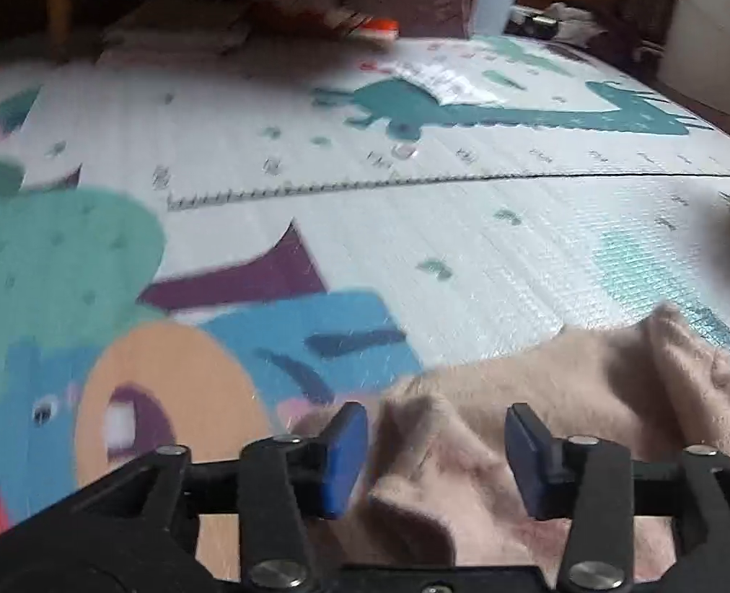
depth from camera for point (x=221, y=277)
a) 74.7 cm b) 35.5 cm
b)
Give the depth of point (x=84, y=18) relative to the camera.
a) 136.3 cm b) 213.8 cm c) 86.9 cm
c)
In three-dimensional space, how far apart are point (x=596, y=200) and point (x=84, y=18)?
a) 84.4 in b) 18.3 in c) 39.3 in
c)
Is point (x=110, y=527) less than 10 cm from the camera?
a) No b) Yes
b)
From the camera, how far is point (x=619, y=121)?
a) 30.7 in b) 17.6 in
a)
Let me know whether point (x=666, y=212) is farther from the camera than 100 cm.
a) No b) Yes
a)
